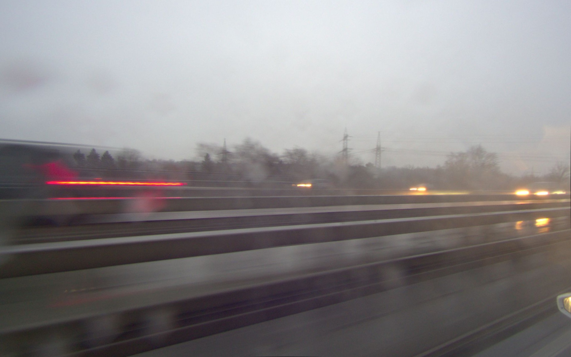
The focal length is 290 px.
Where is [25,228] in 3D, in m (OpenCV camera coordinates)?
(-2.76, 0.49, 3.08)

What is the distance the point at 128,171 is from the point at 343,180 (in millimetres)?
42108

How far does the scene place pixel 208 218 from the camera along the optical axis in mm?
4021

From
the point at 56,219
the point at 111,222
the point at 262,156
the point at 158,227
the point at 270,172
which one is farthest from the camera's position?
the point at 262,156

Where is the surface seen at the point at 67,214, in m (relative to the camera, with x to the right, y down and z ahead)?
(-2.19, 0.32, 2.90)

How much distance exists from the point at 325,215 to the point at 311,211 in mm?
323

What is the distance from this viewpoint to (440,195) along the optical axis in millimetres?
6058

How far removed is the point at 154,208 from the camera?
3285 millimetres

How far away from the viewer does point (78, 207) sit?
9.62 ft

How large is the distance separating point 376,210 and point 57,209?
472 centimetres

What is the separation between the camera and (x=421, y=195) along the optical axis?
18.9ft

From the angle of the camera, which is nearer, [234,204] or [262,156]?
[234,204]

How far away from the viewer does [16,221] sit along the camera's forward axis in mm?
2803

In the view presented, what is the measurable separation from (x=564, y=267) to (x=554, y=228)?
104cm

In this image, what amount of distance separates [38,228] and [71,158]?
227cm

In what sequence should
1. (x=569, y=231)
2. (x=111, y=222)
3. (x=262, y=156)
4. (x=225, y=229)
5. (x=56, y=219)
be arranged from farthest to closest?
(x=262, y=156)
(x=569, y=231)
(x=225, y=229)
(x=111, y=222)
(x=56, y=219)

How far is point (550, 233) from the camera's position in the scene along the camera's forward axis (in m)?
4.97

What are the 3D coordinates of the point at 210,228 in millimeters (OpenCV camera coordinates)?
(-1051, 628, 3975)

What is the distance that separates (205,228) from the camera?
3955 millimetres

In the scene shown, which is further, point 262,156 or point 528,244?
point 262,156

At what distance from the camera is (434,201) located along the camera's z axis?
6.09 metres

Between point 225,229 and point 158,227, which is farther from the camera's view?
point 225,229

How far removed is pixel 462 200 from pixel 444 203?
0.48m
